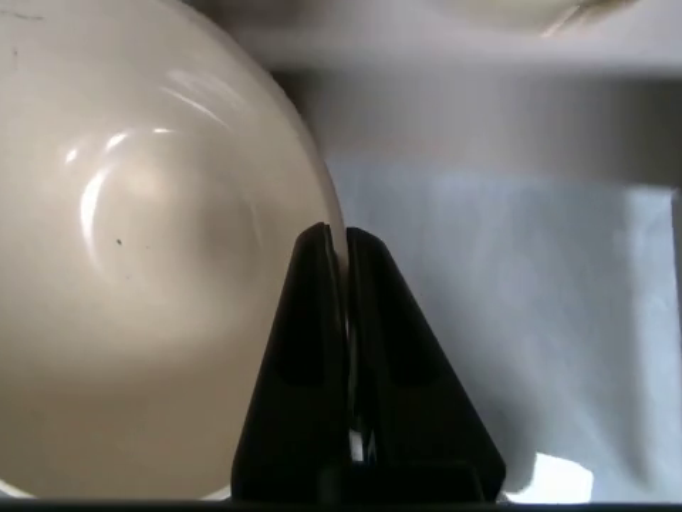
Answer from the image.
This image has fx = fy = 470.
**Question:** Is the surface at (x=628, y=124) more in the foreground than the surface at (x=530, y=448)?
**Answer:** Yes

**Question:** Determine whether the surface at (x=611, y=188) is located at a distance greater than 300 millimetres from the camera.
**Answer:** Yes

**Question:** Based on this photo, what's the distance between the surface at (x=522, y=120) and the surface at (x=628, y=124)? Roughly is fine. Spell it out.
**Answer:** One hundred five millimetres

**Question:** Is the surface at (x=671, y=398) at less than 1000 millimetres from the camera?
**Answer:** Yes

**Question:** The surface at (x=577, y=297) — depth? Roughly is fine. Spell it out.
**Answer:** Six hundred twenty-four millimetres

**Question:** Could you check if the surface at (x=522, y=120) is closer to the camera than 900 millimetres?
**Answer:** Yes

